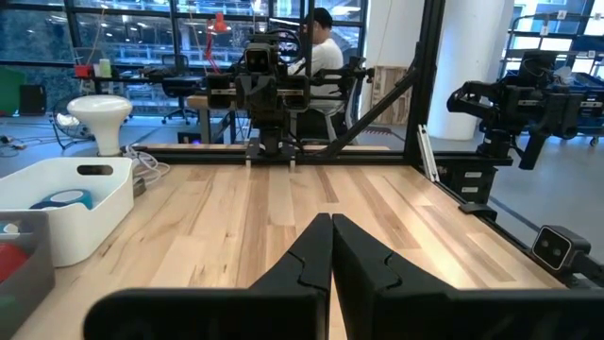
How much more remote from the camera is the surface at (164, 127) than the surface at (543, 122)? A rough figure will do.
The depth of the surface at (164, 127) exceeds that of the surface at (543, 122) by 325 cm.
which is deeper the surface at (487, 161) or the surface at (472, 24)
Of the surface at (487, 161) and the surface at (472, 24), the more remote from the camera is the surface at (472, 24).
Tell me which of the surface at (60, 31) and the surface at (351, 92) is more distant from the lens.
Of the pair the surface at (60, 31) and the surface at (351, 92), the one farther out is the surface at (60, 31).
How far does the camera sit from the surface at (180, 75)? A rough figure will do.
The picture puts the surface at (180, 75) at a depth of 361 cm.
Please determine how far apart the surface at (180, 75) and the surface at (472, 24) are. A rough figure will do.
The segment joining the surface at (180, 75) and the surface at (472, 24) has a length of 348 cm.
